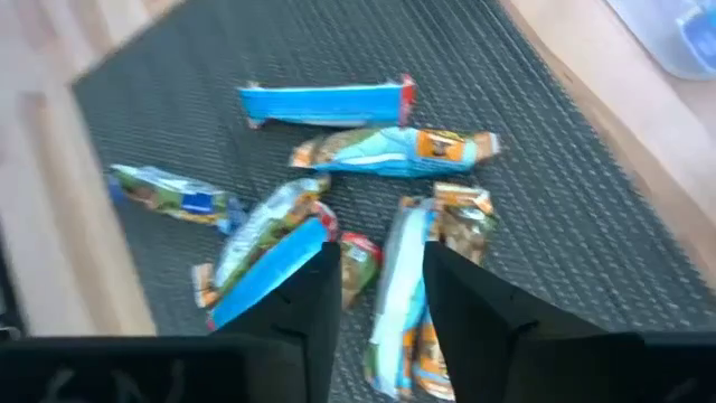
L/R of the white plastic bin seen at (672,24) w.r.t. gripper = Right.
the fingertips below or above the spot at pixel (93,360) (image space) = Above.
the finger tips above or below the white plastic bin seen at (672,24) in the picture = Below.
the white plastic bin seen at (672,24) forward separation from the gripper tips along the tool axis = 14.4 cm.
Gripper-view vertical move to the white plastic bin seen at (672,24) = Up.
